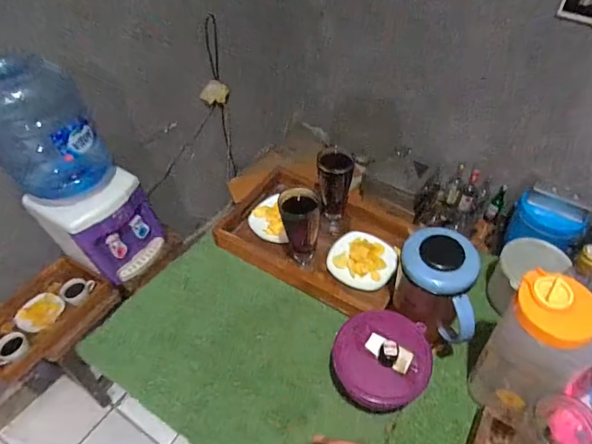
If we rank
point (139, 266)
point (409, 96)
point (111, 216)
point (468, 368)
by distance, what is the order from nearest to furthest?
point (468, 368), point (111, 216), point (139, 266), point (409, 96)

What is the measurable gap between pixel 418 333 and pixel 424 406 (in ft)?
0.46

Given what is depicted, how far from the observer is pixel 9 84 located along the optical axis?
3.670 ft

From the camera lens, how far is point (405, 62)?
6.435ft

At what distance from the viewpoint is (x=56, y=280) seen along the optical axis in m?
1.59

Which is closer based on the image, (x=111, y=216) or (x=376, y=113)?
(x=111, y=216)

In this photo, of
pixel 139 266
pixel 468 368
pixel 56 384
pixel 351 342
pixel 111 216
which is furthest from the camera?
pixel 56 384

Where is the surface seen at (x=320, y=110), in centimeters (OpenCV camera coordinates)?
(15.7, -69.2, 240.7)

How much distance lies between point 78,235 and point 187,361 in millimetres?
779

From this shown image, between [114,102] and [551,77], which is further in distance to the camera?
[114,102]

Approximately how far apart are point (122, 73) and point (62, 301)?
0.93 metres

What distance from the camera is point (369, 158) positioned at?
2.25 m

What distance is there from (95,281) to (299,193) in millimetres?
1081

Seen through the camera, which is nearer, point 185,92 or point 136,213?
point 136,213

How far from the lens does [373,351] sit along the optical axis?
59.3 centimetres

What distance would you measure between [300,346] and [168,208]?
1.53 m

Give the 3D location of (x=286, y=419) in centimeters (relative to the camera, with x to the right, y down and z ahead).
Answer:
(-1.4, 32.2, 63.8)

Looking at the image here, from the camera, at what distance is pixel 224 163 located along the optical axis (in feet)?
7.29

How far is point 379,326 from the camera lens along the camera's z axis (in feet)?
2.04

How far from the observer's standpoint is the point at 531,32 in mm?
1464

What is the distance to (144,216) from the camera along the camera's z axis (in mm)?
1527

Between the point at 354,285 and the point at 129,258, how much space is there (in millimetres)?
1053

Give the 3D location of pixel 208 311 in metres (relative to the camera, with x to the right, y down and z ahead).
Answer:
(-0.167, 0.175, 0.782)
